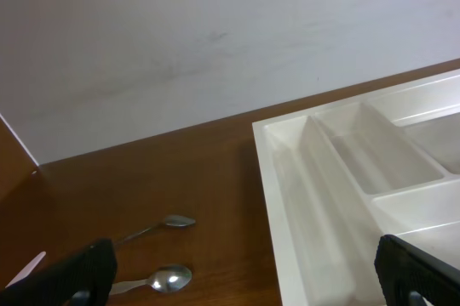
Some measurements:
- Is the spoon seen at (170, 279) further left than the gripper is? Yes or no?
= Yes
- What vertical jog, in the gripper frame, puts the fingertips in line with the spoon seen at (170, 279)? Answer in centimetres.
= down 16.7
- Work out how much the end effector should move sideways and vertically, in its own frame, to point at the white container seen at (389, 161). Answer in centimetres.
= right 18.2; down 9.3
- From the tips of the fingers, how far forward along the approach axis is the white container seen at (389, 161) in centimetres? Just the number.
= 24.3
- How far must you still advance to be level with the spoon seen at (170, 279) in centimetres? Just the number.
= 12.5
